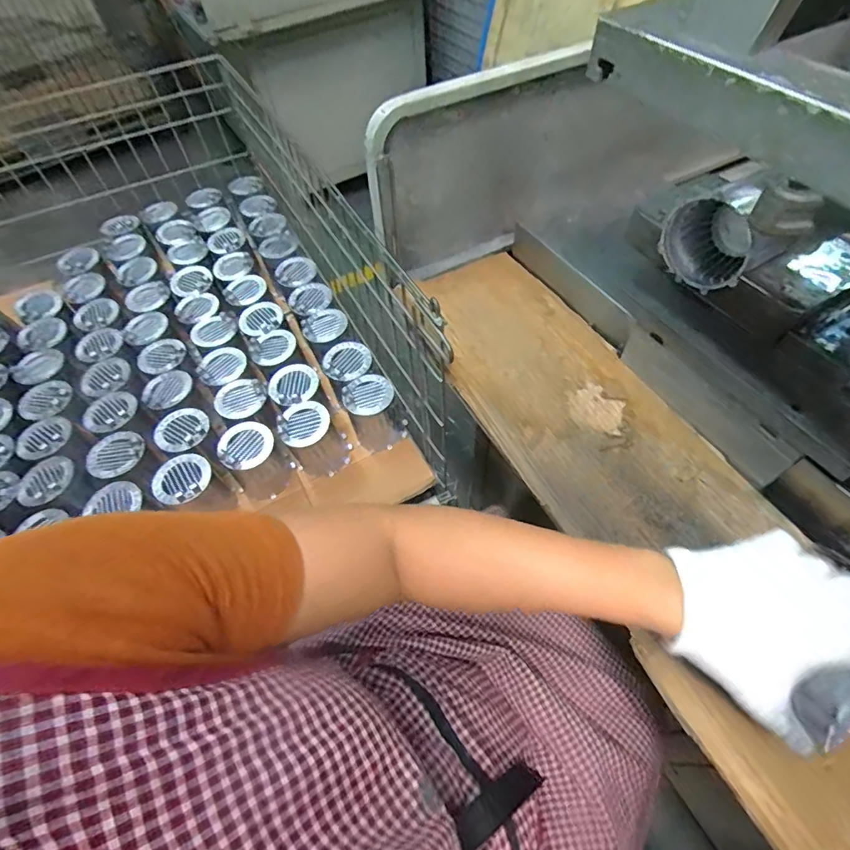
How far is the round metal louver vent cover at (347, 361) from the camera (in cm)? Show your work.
Opposite edges: (321, 361), (372, 361)
Real size: about 9.3 cm
Apparent size = 372 - 321 = 51 px
Focal length: about 470 px
Distance = focal length * real size / apparent size = 470 * 9.3 / 51 = 85.7 cm
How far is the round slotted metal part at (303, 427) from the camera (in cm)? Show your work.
Opposite edges: (277, 424), (330, 424)
Real size: about 8.8 cm
Apparent size = 330 - 277 = 53 px
Distance = focal length * real size / apparent size = 470 * 8.8 / 53 = 78.0 cm
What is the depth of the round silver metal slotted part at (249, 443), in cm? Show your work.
Opposite edges: (216, 446), (274, 446)
Real size: about 9.4 cm
Apparent size = 274 - 216 = 58 px
Distance = focal length * real size / apparent size = 470 * 9.4 / 58 = 76.2 cm
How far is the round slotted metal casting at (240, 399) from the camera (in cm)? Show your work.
Opposite edges: (213, 399), (267, 399)
Real size: about 9.4 cm
Apparent size = 267 - 213 = 54 px
Distance = focal length * real size / apparent size = 470 * 9.4 / 54 = 81.8 cm
